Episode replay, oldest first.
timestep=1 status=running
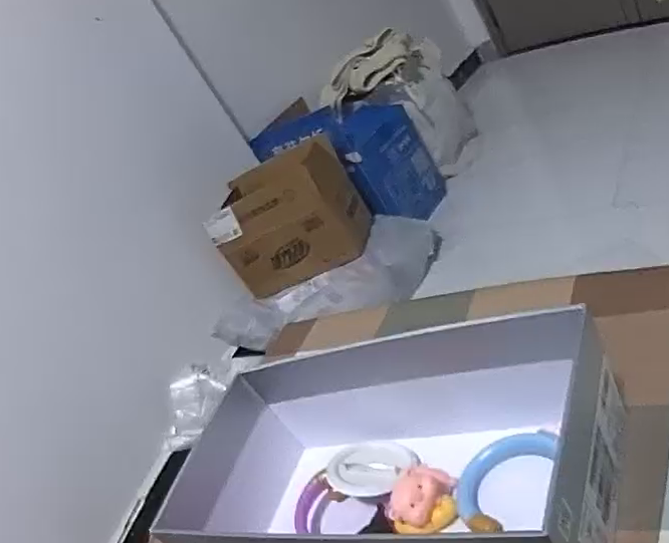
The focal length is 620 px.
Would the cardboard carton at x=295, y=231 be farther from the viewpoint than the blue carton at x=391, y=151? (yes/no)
no
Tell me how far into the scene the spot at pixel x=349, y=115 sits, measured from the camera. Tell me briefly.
Roughly 1.46 meters.
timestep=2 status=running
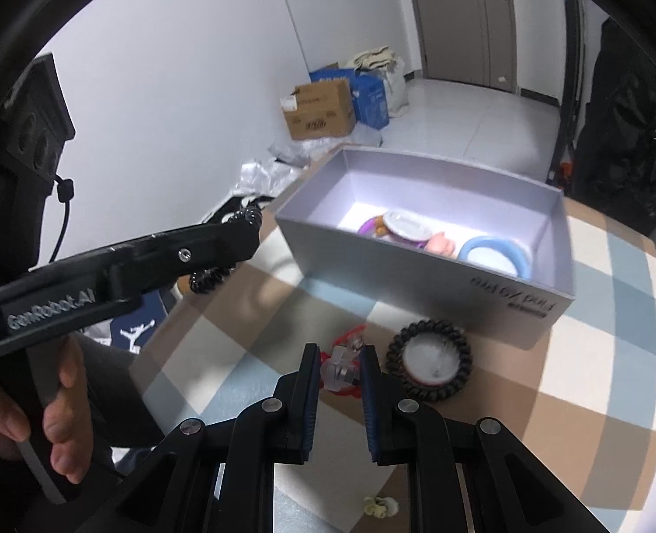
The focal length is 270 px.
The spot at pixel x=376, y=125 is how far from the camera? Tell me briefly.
Roughly 1.21 meters.
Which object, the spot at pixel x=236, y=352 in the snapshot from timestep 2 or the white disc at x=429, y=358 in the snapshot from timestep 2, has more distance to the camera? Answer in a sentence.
That would be the spot at pixel x=236, y=352 in the snapshot from timestep 2.
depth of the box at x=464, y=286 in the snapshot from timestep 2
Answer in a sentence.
It's 0.13 meters away.
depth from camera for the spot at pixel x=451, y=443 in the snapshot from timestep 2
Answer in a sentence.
It's 0.06 meters away.
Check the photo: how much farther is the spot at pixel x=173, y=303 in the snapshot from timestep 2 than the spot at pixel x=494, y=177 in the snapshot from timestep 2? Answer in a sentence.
My estimate is 0.62 meters.
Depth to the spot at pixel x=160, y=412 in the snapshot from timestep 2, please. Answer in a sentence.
It's about 0.16 meters away.
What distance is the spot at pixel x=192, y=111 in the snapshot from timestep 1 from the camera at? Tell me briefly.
Roughly 1.35 meters from the viewpoint.
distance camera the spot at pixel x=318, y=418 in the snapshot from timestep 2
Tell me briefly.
About 0.14 meters from the camera.
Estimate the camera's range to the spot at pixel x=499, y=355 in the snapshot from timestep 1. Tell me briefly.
0.24 meters from the camera.
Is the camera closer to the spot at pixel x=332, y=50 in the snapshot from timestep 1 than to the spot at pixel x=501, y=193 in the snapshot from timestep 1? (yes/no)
no
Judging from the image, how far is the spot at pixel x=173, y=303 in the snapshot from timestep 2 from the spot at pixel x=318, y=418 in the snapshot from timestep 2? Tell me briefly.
Approximately 0.82 meters.
